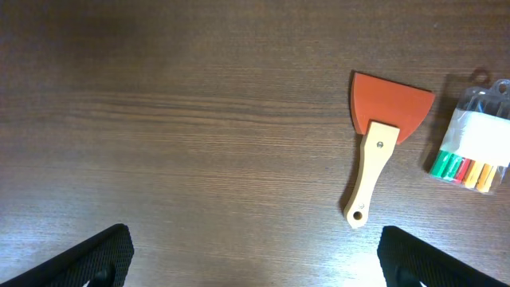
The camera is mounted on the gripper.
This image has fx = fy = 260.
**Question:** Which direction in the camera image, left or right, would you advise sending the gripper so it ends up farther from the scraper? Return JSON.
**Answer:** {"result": "left"}

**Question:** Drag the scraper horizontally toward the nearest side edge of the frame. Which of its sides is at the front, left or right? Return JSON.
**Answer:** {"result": "right"}

